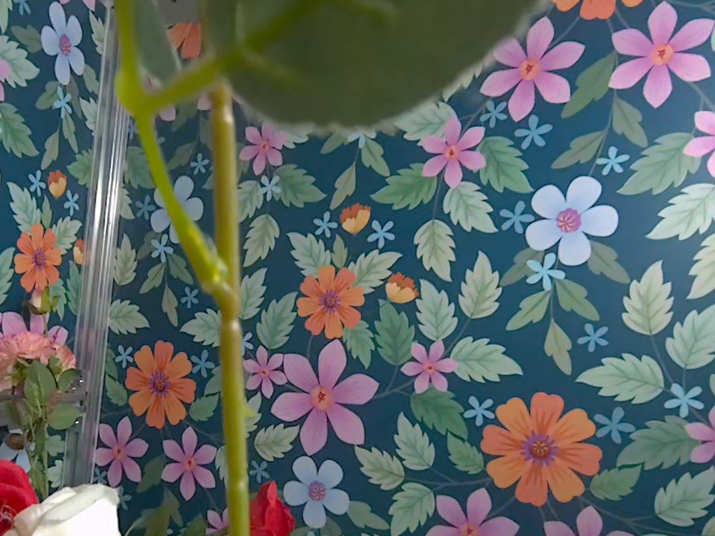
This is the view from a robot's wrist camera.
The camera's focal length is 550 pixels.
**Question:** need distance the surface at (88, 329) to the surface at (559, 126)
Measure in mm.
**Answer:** 662 mm

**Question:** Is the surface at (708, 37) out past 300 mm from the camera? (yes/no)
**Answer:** Yes

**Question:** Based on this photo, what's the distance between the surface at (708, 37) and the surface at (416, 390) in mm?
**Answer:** 450 mm

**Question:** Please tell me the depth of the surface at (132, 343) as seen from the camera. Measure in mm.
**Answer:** 777 mm

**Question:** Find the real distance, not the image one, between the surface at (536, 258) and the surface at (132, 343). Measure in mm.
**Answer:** 553 mm

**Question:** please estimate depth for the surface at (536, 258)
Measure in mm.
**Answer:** 686 mm

